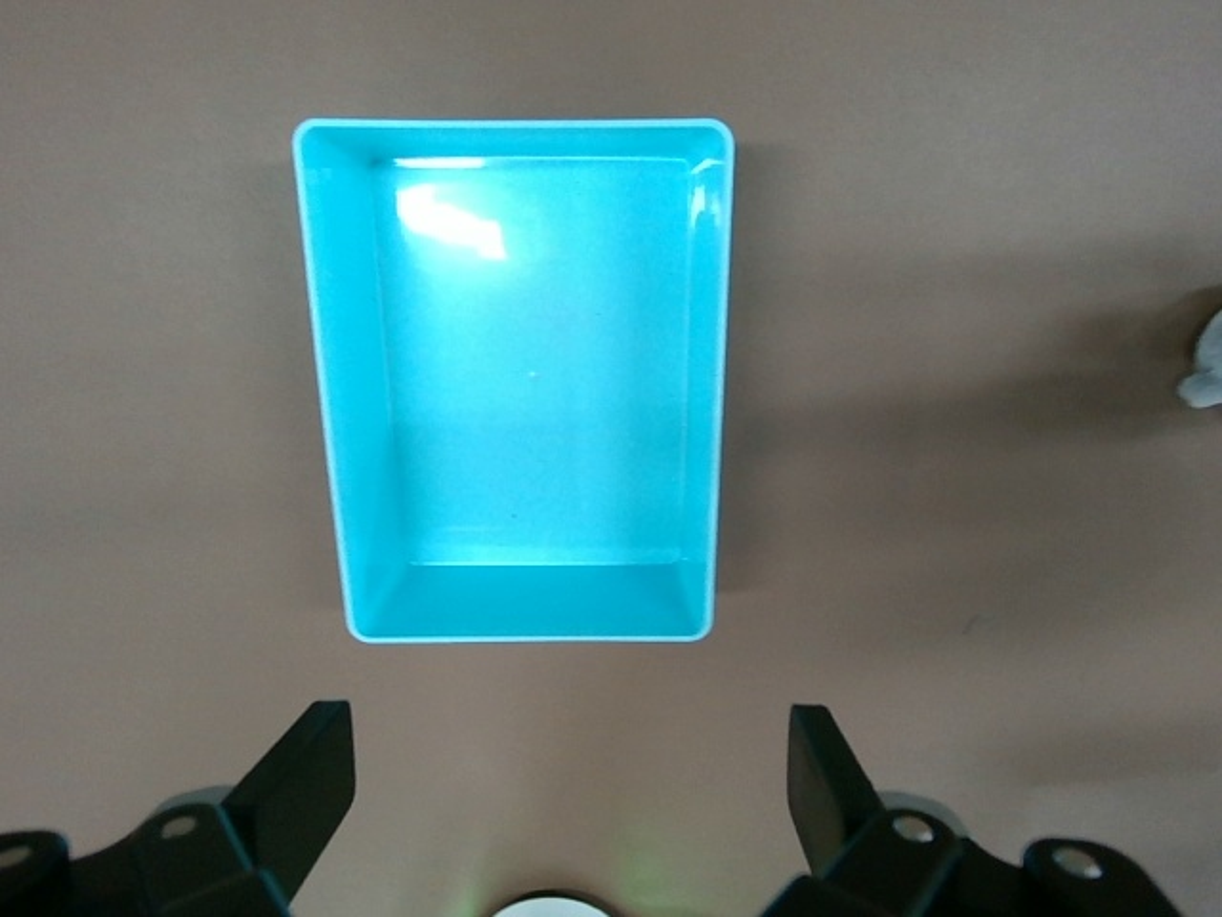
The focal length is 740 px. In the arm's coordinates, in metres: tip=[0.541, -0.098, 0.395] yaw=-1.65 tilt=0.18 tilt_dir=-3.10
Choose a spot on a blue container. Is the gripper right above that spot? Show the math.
Blue container: at (520, 276)
Spot straight below the gripper: (590, 408)
Offset right in the image ≈ -0.047 m
Offset up in the image ≈ 0.097 m
Image right, in the arm's axes = (cos(yaw), sin(yaw)) = (cos(-1.65), sin(-1.65)) = (-0.079, -0.997)
Image up, in the arm's axes = (-sin(yaw), cos(yaw)) = (0.997, -0.079)
Move = offset right · image right + offset up · image up = -0.047 · (-0.079, -0.997) + 0.097 · (0.997, -0.079) = (0.100, 0.039) m
New position = tip + move = (0.541, -0.098) + (0.100, 0.039) = (0.641, -0.059) m
Distance to move = √(0.100² + 0.039²) = 0.107 m
Lined up (within 0.02 m)? 0.107 ≥ 0.02, so no
